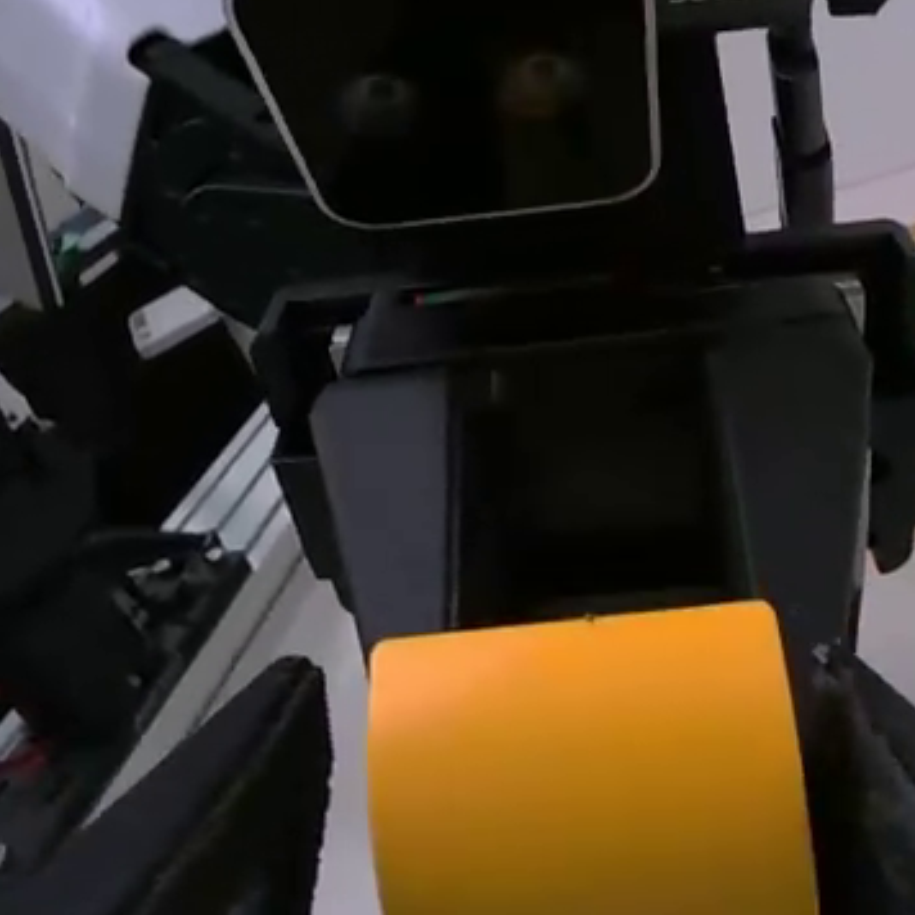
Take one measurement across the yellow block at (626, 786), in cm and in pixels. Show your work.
Actual size ~ 3.1 cm
Endpoints: (370, 812), (800, 769)
Apparent size = sqrt((800 - 370)**2 + (812 - 769)**2) = 432 px
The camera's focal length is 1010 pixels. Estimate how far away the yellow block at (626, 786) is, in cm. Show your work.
Distance from the camera = focal length * actual size / apparent size = 1010 * 3.1 / 432 = 7.2 cm
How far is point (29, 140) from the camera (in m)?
0.248
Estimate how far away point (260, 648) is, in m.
0.547
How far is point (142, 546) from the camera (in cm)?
56.5
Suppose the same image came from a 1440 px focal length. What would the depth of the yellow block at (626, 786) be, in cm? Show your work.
Distance from the camera = focal length * actual size / apparent size = 1440 * 3.1 / 432 = 10.3 cm
